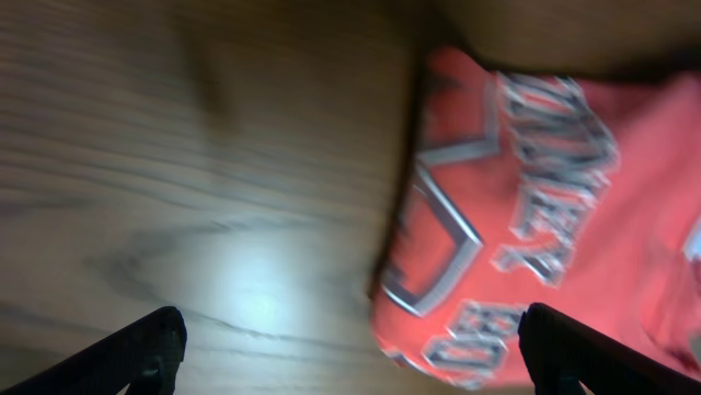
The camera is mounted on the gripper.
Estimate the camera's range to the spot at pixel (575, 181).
around 7.1 in
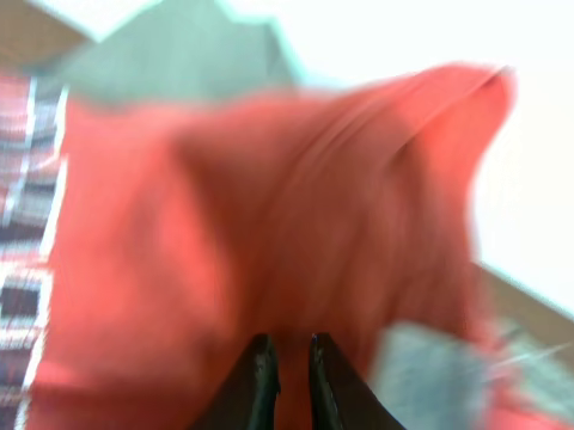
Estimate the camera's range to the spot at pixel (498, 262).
around 11.7 in
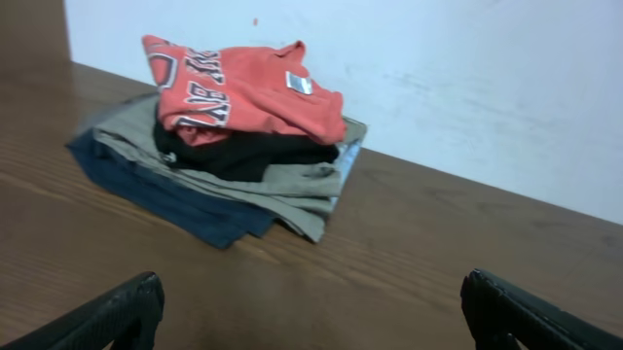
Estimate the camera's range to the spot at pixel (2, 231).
around 10.6 in
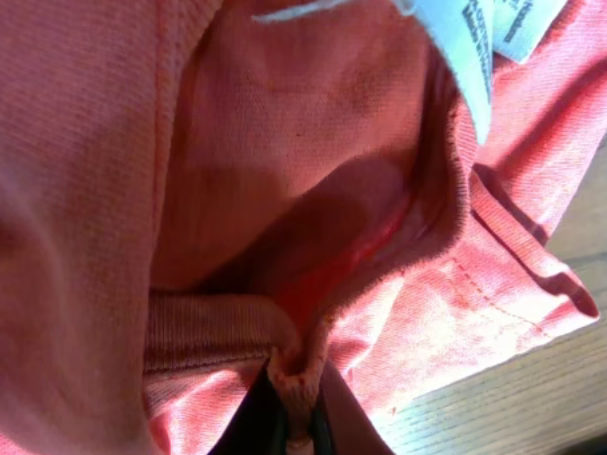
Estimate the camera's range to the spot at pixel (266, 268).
around 4.4 in
